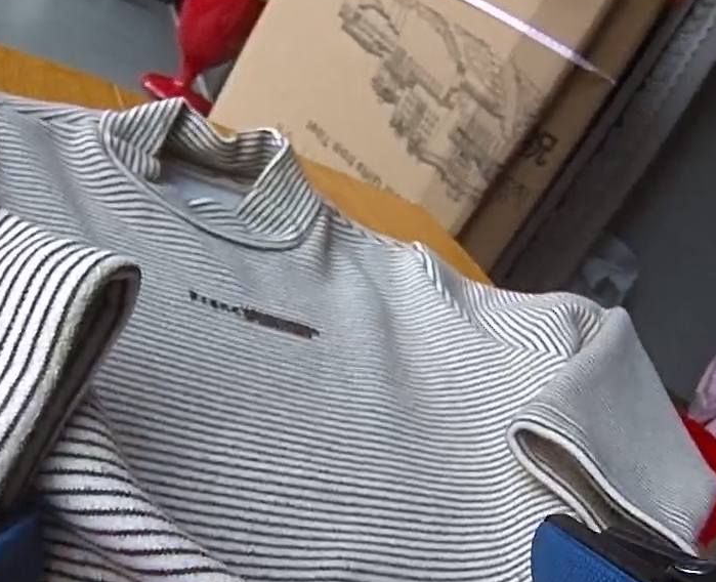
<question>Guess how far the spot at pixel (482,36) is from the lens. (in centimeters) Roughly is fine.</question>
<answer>87 cm</answer>
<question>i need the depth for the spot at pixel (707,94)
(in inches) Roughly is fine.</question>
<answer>73 in</answer>
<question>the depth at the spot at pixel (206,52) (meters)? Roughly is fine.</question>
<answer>2.17 m</answer>
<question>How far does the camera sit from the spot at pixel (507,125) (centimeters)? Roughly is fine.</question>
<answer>86 cm</answer>
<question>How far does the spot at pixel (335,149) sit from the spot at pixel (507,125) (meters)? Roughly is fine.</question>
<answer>0.25 m</answer>
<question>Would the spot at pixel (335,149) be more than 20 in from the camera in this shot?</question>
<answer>yes</answer>
